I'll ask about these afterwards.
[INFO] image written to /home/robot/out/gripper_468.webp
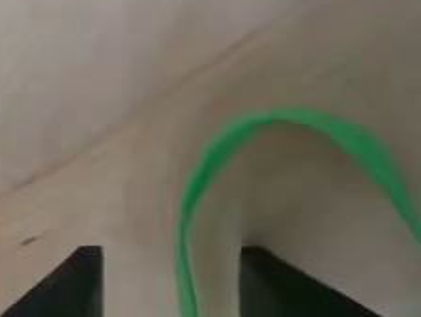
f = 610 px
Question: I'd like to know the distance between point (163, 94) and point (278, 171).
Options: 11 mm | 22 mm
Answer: 22 mm

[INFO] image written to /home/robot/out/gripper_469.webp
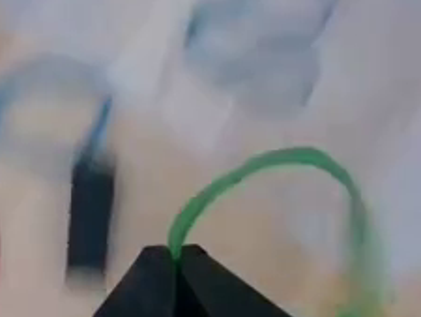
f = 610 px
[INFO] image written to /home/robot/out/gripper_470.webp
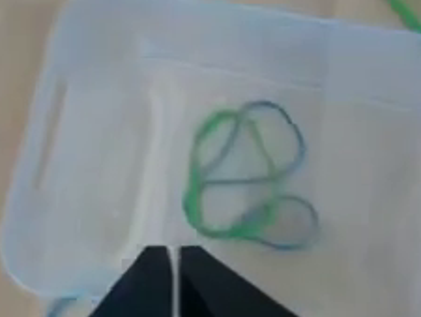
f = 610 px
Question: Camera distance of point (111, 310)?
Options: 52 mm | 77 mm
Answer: 77 mm

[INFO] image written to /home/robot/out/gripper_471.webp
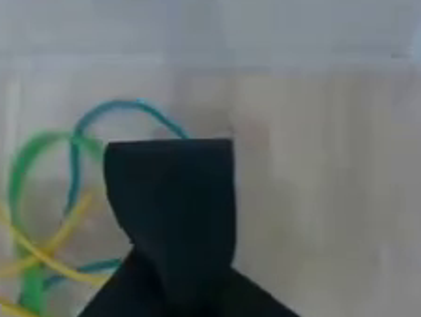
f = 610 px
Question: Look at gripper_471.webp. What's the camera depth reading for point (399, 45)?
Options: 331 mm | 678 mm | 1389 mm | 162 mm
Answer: 162 mm

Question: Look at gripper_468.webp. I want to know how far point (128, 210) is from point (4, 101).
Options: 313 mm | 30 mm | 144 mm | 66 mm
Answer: 30 mm

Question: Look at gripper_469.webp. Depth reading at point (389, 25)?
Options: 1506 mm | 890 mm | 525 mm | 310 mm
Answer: 310 mm

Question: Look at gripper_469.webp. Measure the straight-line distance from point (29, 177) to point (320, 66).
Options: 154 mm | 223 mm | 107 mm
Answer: 154 mm

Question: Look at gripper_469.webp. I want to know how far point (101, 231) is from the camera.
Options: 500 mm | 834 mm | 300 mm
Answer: 300 mm

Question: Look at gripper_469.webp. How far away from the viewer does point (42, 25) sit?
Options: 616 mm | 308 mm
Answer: 308 mm

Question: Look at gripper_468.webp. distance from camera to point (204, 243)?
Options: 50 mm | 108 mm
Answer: 108 mm

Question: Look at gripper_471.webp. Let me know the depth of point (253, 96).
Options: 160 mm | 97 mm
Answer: 160 mm

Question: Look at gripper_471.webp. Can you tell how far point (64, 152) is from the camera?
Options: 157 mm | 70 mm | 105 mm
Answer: 157 mm

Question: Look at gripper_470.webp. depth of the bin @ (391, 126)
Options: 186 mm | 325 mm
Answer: 325 mm

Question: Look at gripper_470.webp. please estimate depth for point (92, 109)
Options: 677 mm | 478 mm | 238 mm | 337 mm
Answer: 337 mm

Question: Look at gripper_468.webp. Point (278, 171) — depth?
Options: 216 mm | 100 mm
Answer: 100 mm

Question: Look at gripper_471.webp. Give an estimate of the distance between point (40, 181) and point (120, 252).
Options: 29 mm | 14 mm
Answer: 29 mm

